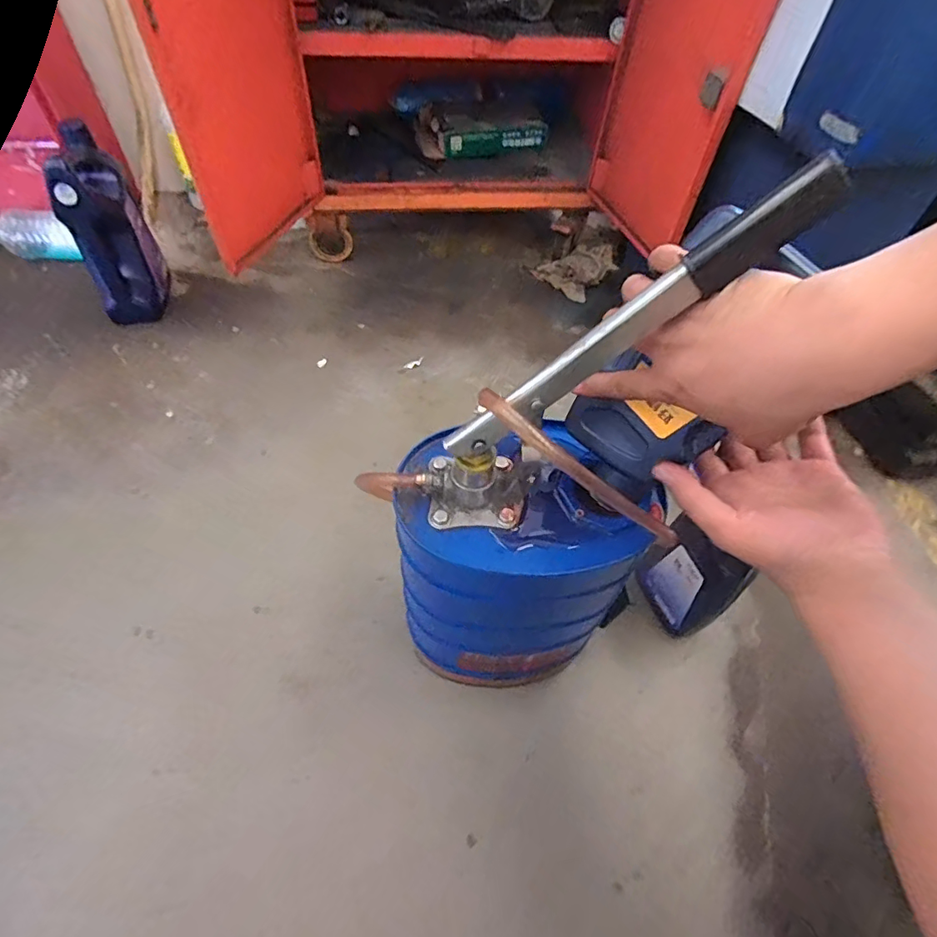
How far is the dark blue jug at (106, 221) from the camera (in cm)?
101.6
